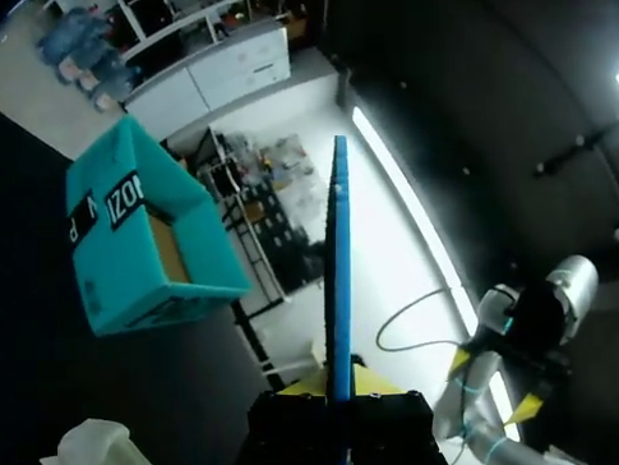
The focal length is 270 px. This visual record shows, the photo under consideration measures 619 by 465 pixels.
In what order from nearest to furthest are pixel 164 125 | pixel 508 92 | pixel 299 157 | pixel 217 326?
1. pixel 217 326
2. pixel 508 92
3. pixel 164 125
4. pixel 299 157

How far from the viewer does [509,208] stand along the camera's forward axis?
2.344m

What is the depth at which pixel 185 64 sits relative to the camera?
218.7cm

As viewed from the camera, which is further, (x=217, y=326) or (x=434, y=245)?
(x=434, y=245)

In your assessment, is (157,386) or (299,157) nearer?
(157,386)

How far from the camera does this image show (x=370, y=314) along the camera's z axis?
9.915ft

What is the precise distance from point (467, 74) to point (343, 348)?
303.6cm

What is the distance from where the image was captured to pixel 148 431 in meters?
0.243

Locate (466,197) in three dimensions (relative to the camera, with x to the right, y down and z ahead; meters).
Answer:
(1.920, -0.487, 2.927)

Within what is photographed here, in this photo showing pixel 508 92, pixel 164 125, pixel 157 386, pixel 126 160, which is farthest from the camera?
pixel 164 125

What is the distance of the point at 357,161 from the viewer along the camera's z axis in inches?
139.59

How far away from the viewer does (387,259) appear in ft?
10.445

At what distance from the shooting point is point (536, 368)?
0.192 metres

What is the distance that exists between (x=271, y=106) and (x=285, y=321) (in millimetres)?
2775

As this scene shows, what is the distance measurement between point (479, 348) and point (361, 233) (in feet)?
10.019

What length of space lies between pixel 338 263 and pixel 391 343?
3267mm

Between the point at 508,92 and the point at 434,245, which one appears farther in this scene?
the point at 434,245

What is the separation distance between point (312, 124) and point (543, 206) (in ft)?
10.335

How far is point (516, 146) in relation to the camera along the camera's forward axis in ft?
6.313

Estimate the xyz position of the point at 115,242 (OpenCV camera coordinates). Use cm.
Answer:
(-24.5, 0.3, 27.5)

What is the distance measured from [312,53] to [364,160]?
1833 millimetres

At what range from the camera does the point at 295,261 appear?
2.810 meters

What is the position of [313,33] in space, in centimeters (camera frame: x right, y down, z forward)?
(-5.6, -290.2, 315.0)
